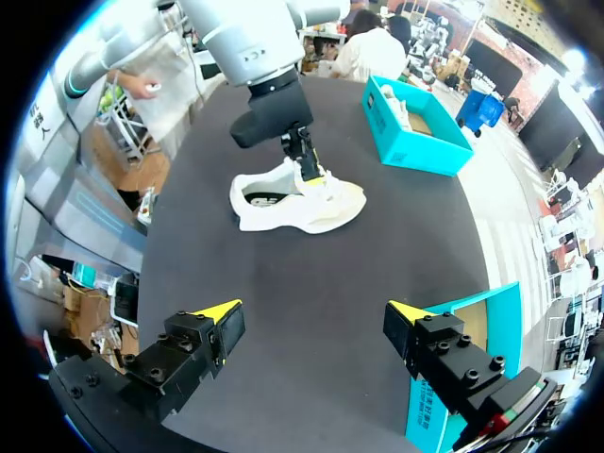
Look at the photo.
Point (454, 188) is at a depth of 22 inches.
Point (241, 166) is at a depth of 19 inches.
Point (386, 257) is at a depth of 17 inches.
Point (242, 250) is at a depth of 16 inches.
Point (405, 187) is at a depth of 20 inches.
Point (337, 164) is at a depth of 20 inches.
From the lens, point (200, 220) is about 16 inches away.
